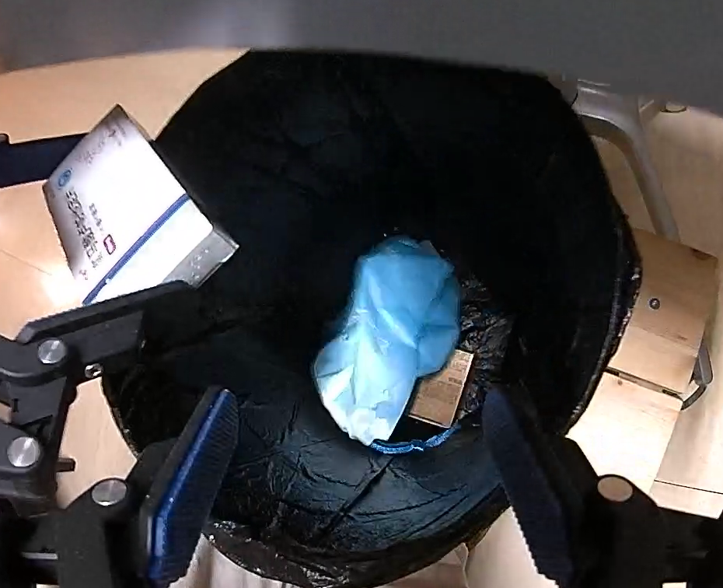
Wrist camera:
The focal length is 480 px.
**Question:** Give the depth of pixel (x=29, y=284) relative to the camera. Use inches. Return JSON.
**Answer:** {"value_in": 49.5}

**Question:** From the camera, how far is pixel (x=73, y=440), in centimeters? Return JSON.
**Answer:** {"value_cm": 106.3}

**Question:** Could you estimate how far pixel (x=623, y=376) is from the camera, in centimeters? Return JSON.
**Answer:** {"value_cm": 33.8}

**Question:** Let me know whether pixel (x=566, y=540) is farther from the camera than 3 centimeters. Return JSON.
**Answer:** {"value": true}

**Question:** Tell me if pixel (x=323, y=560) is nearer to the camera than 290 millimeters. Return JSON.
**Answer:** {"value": true}

